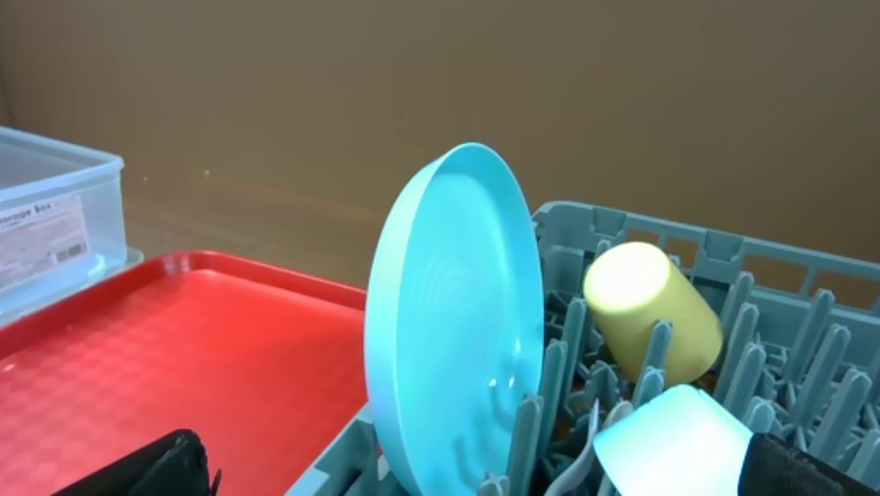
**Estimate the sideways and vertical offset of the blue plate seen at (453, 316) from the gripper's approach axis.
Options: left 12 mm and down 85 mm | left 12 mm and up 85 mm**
left 12 mm and down 85 mm

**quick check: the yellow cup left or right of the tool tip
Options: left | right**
right

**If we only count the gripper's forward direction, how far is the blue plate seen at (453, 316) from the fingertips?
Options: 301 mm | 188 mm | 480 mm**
188 mm

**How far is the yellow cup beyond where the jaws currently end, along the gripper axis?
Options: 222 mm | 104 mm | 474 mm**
222 mm

